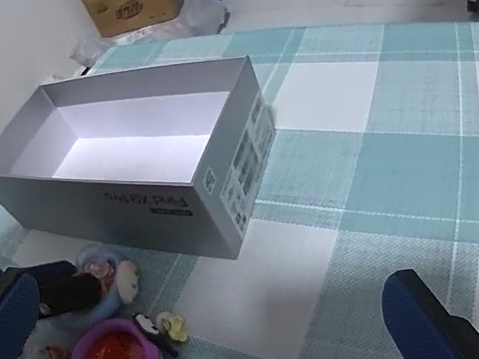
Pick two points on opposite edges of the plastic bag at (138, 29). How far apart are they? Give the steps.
True size ≈ 49.3 cm
Opposite edges: (75, 46), (226, 7)
Apparent size = √((226 - 75)² + (46 - 7)²) = 156 px
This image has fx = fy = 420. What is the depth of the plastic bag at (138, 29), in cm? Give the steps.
Distance from the camera = focal length × true size / apparent size = 420 × 49.3 / 156 = 132.7 cm
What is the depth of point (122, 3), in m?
1.148
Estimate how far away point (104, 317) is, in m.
0.204
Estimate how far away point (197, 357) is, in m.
0.182
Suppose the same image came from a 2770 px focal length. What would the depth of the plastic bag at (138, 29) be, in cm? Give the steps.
Distance from the camera = focal length × true size / apparent size = 2770 × 49.3 / 156 = 875.4 cm
